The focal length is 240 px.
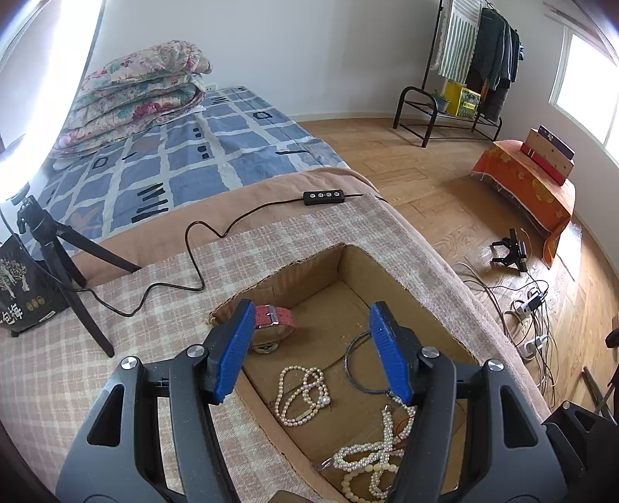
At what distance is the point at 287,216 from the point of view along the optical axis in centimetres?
36.2

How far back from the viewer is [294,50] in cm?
107.2

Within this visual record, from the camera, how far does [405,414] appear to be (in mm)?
178

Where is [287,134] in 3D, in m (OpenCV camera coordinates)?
(-0.065, -0.306, 0.615)

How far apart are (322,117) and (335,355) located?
1.65 metres

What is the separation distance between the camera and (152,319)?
23.1 centimetres

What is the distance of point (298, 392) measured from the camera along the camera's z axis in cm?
19.5

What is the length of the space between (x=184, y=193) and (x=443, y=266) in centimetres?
48.5

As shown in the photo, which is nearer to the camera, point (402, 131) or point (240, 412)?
point (240, 412)

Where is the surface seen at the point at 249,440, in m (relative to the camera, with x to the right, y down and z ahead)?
(-0.057, 0.184, 0.162)

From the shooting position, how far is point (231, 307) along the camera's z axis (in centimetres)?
20.1

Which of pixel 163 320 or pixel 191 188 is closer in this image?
pixel 163 320

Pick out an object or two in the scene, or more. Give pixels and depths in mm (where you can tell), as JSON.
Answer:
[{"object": "inline remote", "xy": [323, 197], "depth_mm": 385}, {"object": "small tripod", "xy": [50, 248]}, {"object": "dark bag", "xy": [19, 294]}]

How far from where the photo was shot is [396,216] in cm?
38.0

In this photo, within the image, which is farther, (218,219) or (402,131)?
(402,131)

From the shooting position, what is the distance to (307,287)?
257mm

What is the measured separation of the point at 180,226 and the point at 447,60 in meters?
1.83

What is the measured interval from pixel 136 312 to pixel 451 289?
417 millimetres
